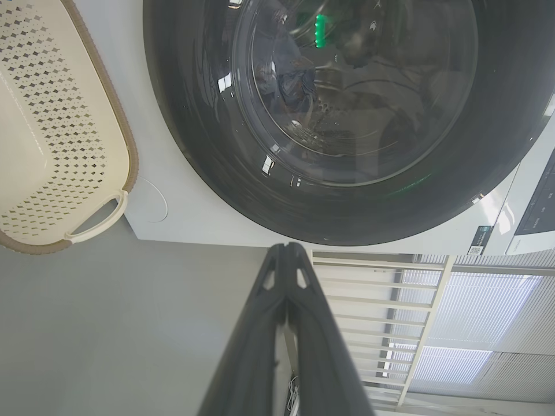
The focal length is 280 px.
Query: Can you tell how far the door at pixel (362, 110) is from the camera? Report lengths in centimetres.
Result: 38.4 centimetres
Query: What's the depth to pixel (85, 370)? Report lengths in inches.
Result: 20.1 inches
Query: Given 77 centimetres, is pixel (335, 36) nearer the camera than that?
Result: Yes
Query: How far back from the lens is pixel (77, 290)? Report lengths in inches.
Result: 19.6 inches
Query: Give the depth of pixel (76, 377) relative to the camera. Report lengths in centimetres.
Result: 49.1 centimetres
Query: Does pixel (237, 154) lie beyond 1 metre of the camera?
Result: No
